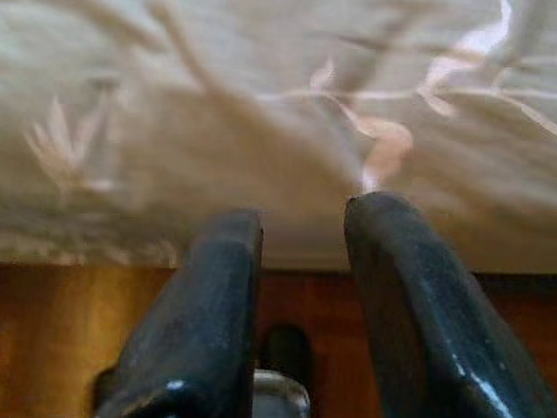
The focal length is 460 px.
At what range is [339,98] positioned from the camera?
9.57 inches

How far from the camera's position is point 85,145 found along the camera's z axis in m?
0.268

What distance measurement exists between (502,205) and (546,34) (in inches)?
3.66

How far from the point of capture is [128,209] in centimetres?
28.5

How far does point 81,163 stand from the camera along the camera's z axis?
0.272 metres

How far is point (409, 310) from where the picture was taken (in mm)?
64

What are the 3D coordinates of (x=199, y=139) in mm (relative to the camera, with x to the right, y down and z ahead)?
(-45, -39, 257)

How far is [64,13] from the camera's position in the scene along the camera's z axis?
0.266m

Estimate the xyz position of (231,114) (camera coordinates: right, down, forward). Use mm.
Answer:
(-26, -52, 251)

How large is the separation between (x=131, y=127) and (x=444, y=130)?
17.3 centimetres

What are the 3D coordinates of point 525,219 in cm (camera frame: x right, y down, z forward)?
(13.6, 0.6, 24.6)

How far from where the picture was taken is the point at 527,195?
24.1 cm

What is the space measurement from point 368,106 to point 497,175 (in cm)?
7.9

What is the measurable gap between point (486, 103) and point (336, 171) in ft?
0.288

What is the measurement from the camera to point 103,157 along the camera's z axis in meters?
0.269

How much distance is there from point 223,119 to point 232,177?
3.3 cm

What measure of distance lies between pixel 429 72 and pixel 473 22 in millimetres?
36

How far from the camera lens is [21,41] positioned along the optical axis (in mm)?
268
